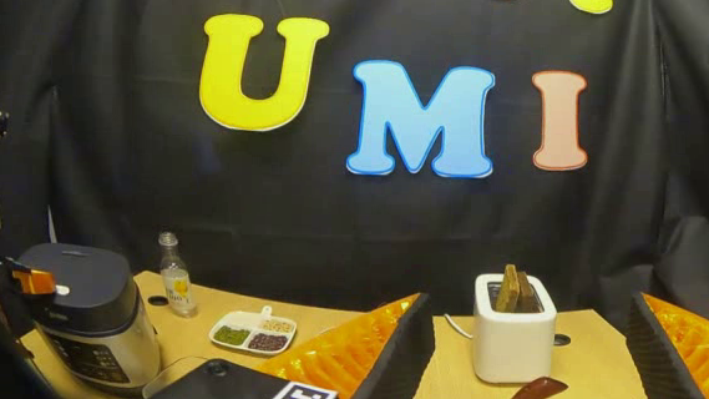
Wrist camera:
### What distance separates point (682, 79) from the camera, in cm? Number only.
75.1

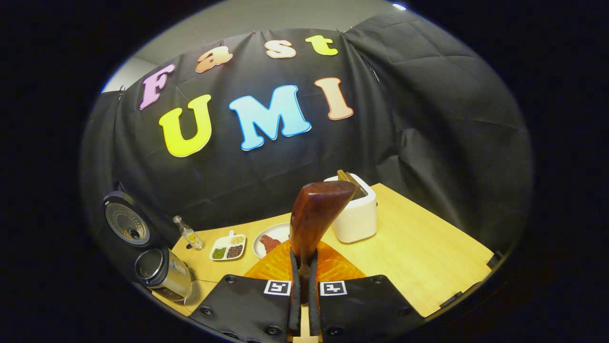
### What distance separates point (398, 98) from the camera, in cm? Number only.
64.3

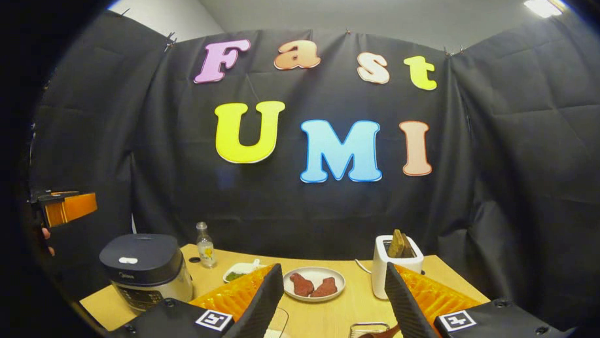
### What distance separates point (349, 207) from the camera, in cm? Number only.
90.1

